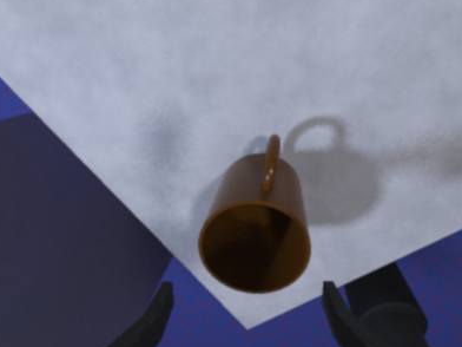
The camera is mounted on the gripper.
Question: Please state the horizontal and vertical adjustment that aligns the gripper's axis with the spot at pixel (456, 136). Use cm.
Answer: right: 21.1 cm / up: 7.2 cm

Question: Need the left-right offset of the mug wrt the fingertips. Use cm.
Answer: right: 1.0 cm

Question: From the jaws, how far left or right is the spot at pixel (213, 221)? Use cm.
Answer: left: 3.3 cm

